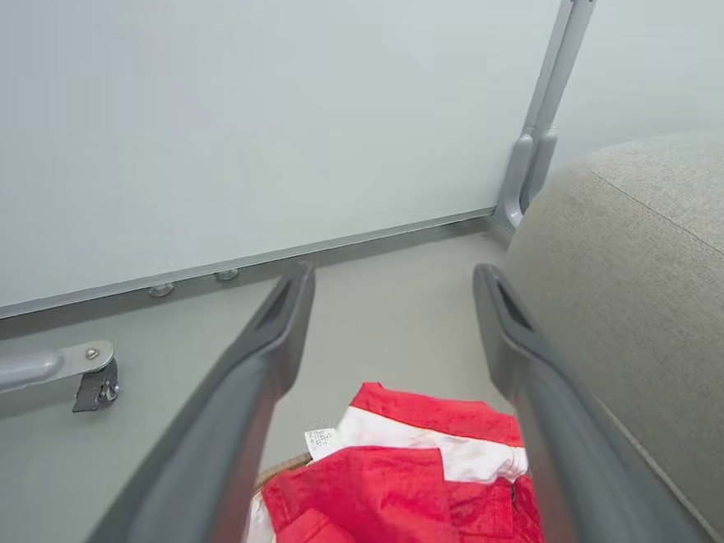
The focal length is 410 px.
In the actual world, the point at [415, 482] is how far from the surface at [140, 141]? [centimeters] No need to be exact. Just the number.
49
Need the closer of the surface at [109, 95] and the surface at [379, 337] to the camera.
surface at [109, 95]
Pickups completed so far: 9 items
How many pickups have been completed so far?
9 items
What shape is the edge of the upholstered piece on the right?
Its edge is softly rounded.
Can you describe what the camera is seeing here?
Two grey gripper fingers reach down toward a bundle of red and white fabric on a plain grey floor. A pale panel stands behind it, and a rounded grey upholstered piece fills the right side. Part of a metal leg with a small caster shows at the left.
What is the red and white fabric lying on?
It is lying on the grey floor.
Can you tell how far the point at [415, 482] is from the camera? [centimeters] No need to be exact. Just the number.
32
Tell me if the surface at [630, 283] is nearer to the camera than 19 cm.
No.
